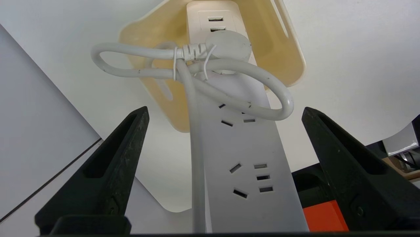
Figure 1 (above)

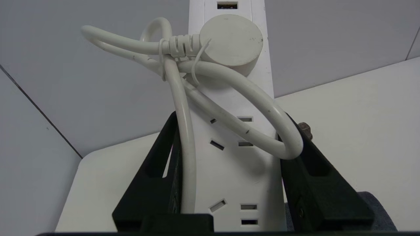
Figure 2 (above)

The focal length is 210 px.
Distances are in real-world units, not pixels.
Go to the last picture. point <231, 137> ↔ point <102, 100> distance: 0.354 meters
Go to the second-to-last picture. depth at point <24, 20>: 0.312 meters
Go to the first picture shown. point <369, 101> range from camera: 0.273 meters
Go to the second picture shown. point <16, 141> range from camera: 0.331 meters
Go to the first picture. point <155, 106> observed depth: 0.335 meters
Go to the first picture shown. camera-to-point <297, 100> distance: 0.291 meters
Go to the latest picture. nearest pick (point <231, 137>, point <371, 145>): Point <231, 137>
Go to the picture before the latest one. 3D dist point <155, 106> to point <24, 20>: 0.228 meters
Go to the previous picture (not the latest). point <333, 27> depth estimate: 0.246 meters
